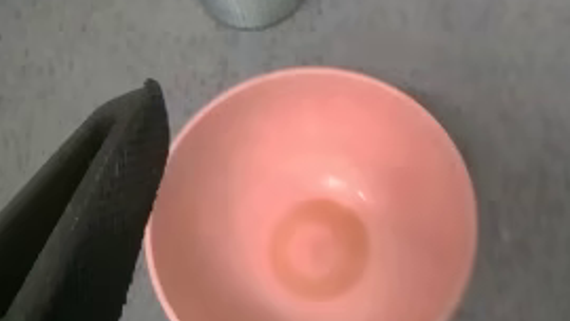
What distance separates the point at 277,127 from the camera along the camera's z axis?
354 mm

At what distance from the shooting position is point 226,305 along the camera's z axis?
13.30 inches

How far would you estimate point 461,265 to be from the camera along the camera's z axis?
0.298m

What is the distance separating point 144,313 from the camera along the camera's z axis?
0.372 m

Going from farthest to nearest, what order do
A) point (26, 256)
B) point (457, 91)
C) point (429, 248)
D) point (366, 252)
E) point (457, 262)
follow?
1. point (457, 91)
2. point (366, 252)
3. point (429, 248)
4. point (457, 262)
5. point (26, 256)

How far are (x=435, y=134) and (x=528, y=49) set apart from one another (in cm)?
13.0

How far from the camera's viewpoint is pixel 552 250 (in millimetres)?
360

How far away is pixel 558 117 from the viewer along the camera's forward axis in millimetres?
387

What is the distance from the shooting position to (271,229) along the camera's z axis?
36.9 cm

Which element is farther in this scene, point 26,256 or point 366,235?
point 366,235

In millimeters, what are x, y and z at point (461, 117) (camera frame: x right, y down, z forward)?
(104, -25, 393)

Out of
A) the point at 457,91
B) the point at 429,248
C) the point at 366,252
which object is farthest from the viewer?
the point at 457,91

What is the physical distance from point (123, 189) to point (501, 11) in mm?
364

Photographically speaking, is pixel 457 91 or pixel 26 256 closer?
pixel 26 256

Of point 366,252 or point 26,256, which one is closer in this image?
point 26,256

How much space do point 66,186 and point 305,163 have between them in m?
0.277

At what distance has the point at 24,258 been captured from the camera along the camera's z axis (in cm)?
8.6

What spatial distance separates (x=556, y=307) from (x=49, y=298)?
0.325m

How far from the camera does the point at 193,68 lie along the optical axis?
1.383 ft

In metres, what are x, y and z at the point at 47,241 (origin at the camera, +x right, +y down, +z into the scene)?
(-0.029, 0.010, 0.088)

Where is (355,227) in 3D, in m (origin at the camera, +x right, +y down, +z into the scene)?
(0.039, 0.036, 0.369)

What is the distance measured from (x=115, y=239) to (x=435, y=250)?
9.69 inches

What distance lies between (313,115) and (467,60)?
117 mm
